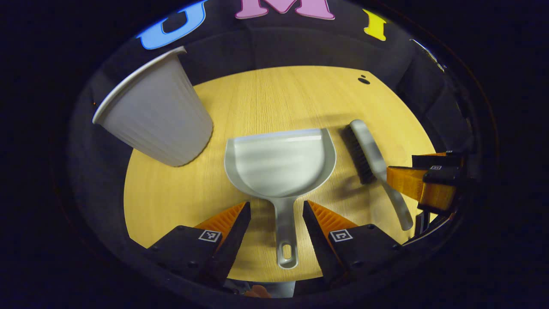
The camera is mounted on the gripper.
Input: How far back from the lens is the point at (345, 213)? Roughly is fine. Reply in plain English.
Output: Depth: 182 millimetres.
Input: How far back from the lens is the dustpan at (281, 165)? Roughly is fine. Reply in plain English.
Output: Depth: 217 millimetres.
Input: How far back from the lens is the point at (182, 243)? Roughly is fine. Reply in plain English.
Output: Depth: 53 millimetres.
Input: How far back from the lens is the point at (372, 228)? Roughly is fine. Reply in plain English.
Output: Depth: 65 millimetres.
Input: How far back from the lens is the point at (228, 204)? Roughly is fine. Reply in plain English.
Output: Depth: 198 millimetres.
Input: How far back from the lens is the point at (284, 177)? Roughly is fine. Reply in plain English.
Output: Depth: 209 millimetres.
